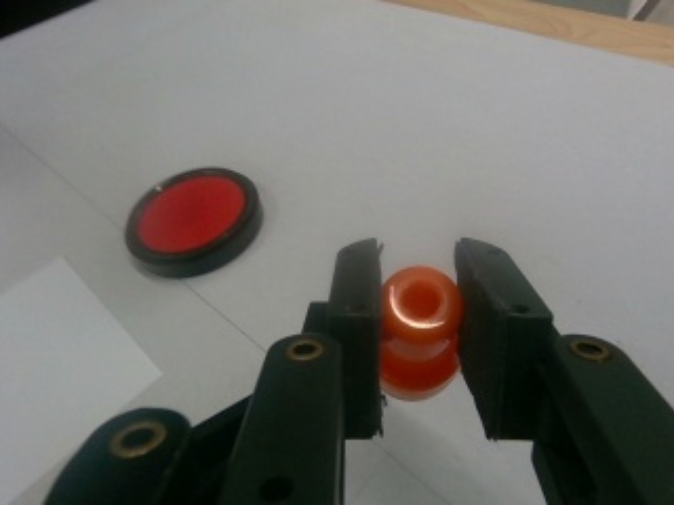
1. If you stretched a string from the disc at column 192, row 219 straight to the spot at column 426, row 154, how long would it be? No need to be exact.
13 cm
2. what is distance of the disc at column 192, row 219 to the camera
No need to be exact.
24 cm
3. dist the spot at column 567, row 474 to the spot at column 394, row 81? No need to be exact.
30 cm
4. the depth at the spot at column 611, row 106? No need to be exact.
26 cm
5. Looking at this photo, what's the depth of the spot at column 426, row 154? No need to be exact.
26 cm
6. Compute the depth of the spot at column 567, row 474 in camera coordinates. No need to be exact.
6 cm
